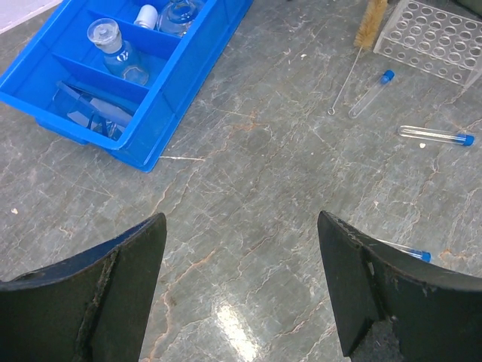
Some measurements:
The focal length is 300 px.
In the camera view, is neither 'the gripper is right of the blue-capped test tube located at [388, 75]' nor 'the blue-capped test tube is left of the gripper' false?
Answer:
No.
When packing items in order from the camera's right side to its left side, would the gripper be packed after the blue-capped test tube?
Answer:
Yes.
